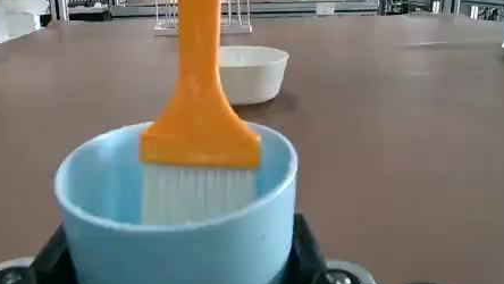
Q1. How distant is the brush at pixel (196, 92) from the gripper fingertips (centimeters)?
A1. The Euclidean distance from the gripper fingertips to the brush at pixel (196, 92) is 5.5 centimetres.

Q2. Tell me the gap between the fingertips and the blue cup at pixel (176, 257). In centimeters, please.
A2. The blue cup at pixel (176, 257) sits 5.6 centimetres from the gripper's fingertips.

